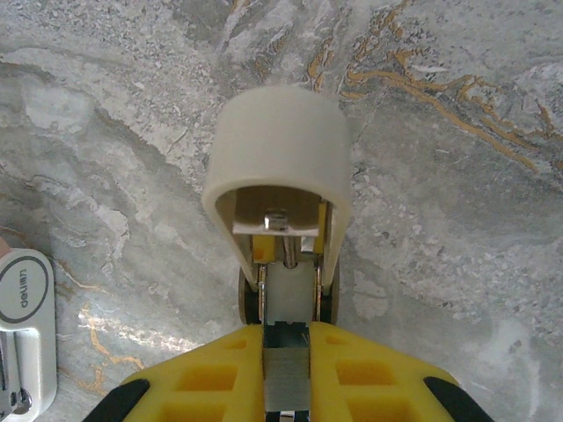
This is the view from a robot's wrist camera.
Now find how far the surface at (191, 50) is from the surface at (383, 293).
Around 10.3 centimetres, point to point.
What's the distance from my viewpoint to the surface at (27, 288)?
Around 11.1 centimetres.
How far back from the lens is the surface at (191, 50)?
11.3 centimetres, roughly.
